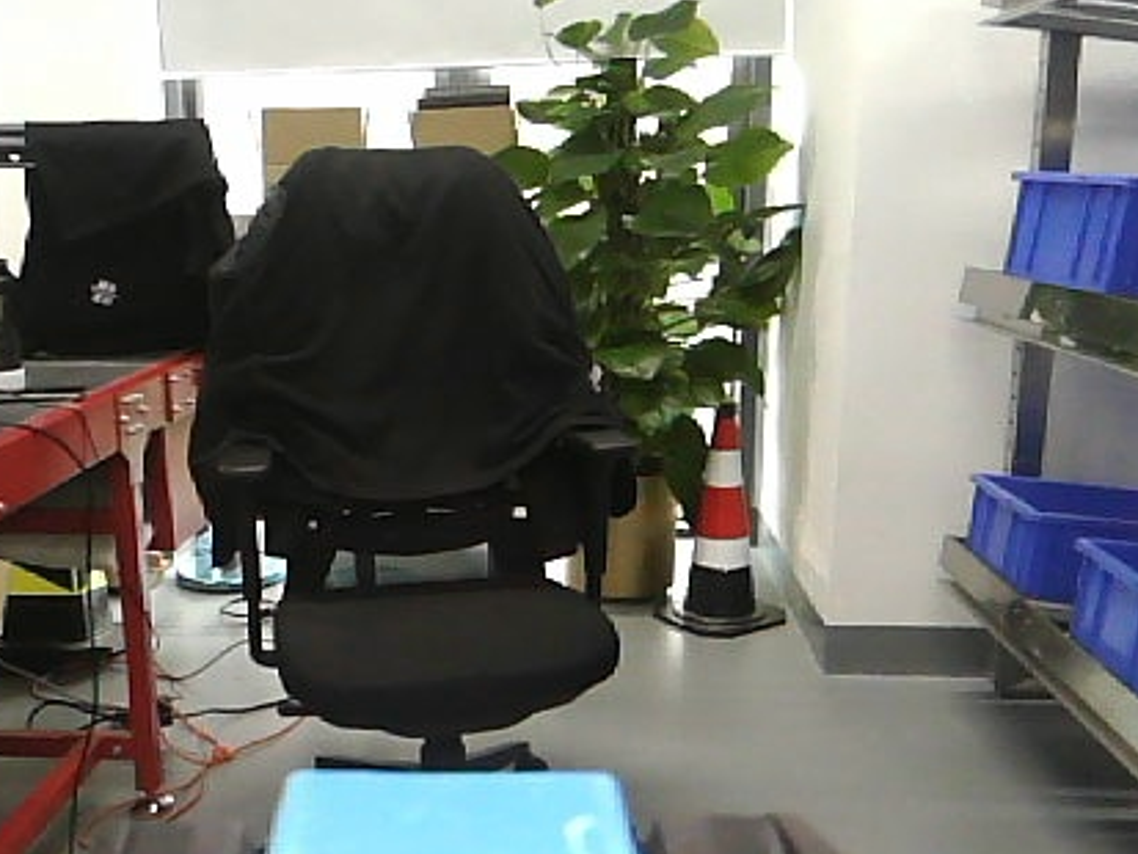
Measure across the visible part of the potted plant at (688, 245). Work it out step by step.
Actual size ~ 90.6 cm
Edges: (583, 19), (757, 391)
Size in the image = sqrt((757 - 583)**2 + (391 - 19)**2) = 411 px
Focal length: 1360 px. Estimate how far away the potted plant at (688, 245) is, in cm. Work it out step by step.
Depth = focal length * actual size / size in the image = 1360 * 90.6 / 411 = 299.8 cm
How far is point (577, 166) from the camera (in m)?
2.853
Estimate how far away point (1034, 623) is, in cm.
218.4
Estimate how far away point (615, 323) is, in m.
3.002
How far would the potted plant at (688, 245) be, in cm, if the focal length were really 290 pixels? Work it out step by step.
Depth = focal length * actual size / size in the image = 290 * 90.6 / 411 = 63.9 cm
